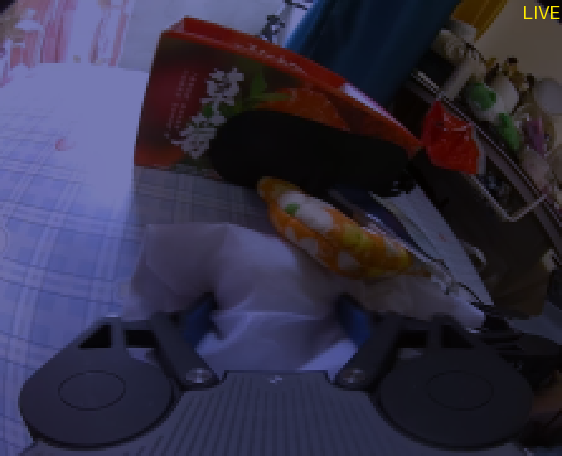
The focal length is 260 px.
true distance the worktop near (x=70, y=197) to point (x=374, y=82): 0.62 meters
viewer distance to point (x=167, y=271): 0.13 meters
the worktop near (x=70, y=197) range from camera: 0.16 meters
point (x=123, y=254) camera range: 0.16 meters
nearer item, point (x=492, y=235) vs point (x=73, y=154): point (x=73, y=154)
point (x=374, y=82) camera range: 0.51 meters
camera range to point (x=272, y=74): 0.18 meters
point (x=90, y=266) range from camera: 0.14 meters
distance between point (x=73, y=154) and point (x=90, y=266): 0.13 meters
